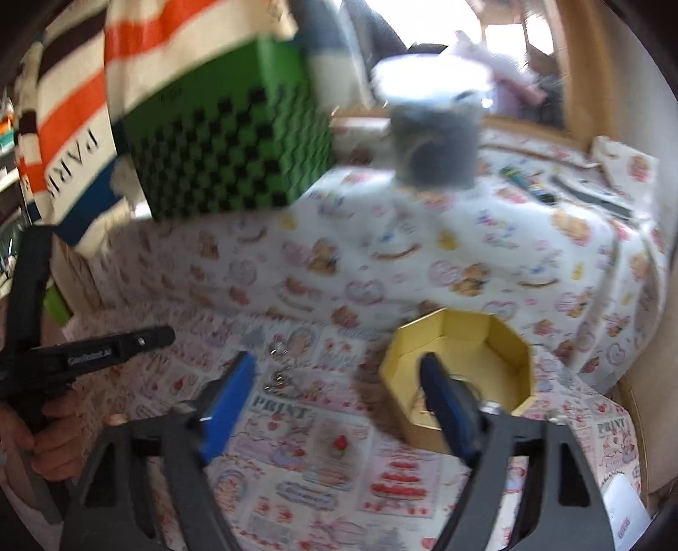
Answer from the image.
Find the depth of the spot at (291,354). Use inches.
Approximately 9.9in
What is the depth value of the spot at (361,126) in inches?
Approximately 9.7in
What depth does the camera see the spot at (443,258) at in inches?
Approximately 7.8in
Pick the farther one: the spot at (419,323) or the spot at (144,249).
The spot at (144,249)
How far does the spot at (269,90) lie from the point of view of this shot in inches?
Approximately 5.1in
Quick check: how far is the spot at (361,126) from the spot at (269,90) in inches?
Approximately 5.8in
How far does the spot at (467,450) lie from the point of view of this shot in inches?
Approximately 2.2in
If you stretched a string from the spot at (419,323) straight to the spot at (443,258), how long would it be in inches?
Approximately 2.4in
